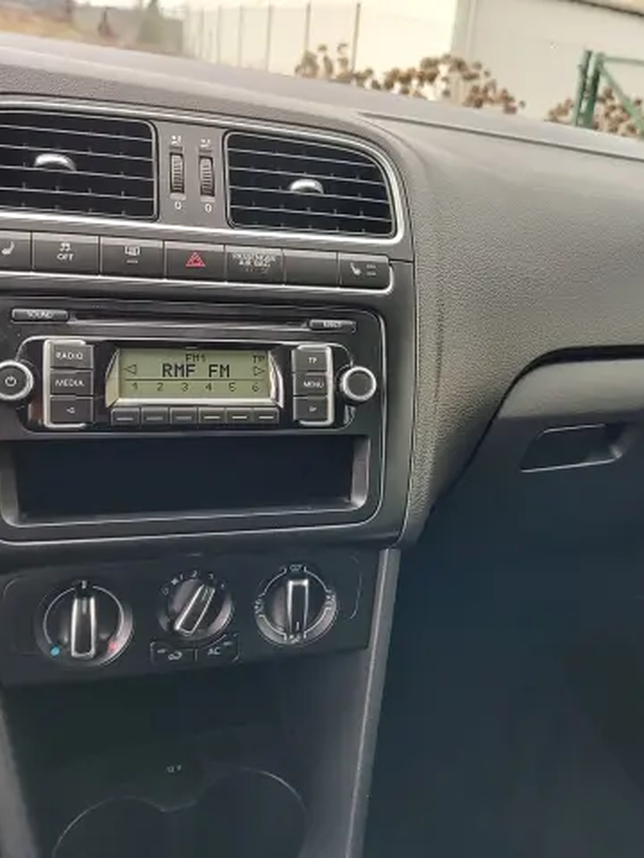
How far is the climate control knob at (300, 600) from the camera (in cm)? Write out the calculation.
Edge pixels: (254, 606), (336, 606)
Actual size ≈ 5.2 cm
Size in the image = 336 − 254 = 82 px
Focal length ≈ 760 px
Depth = focal length × actual size / size in the image = 760 × 5.2 / 82 = 48.2 cm
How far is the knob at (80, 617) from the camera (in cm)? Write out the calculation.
Edge pixels: (40, 622), (132, 622)
Actual size ≈ 5.3 cm
Size in the image = 132 − 40 = 92 px
Depth = focal length × actual size / size in the image = 760 × 5.3 / 92 = 43.8 cm
